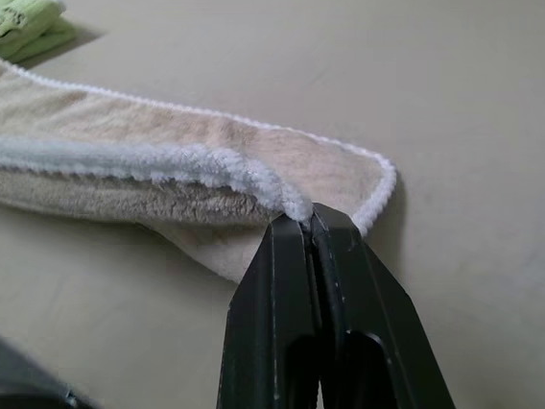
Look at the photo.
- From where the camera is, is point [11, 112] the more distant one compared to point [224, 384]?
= Yes
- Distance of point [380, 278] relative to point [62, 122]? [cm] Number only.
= 30.2
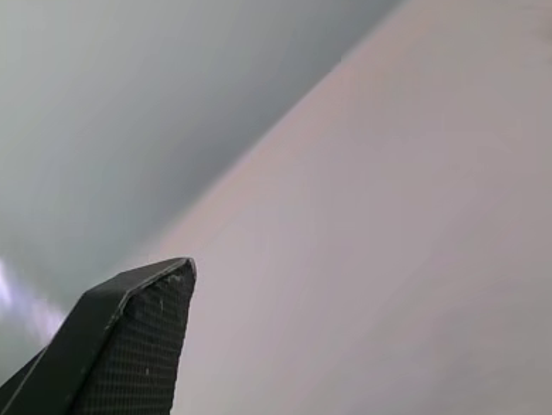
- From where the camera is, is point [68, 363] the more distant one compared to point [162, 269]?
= No
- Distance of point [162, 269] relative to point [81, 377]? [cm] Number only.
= 3.1
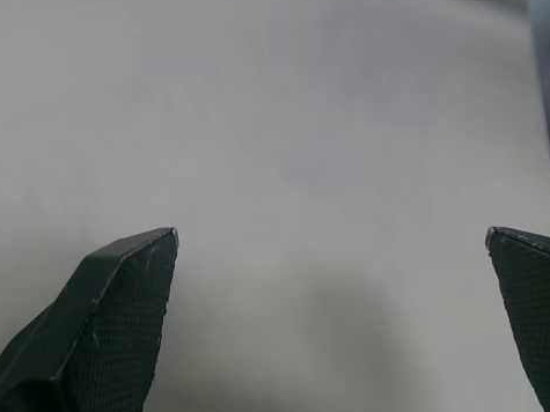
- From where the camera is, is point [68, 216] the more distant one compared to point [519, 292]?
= Yes
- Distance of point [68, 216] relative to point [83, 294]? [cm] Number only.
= 9.4
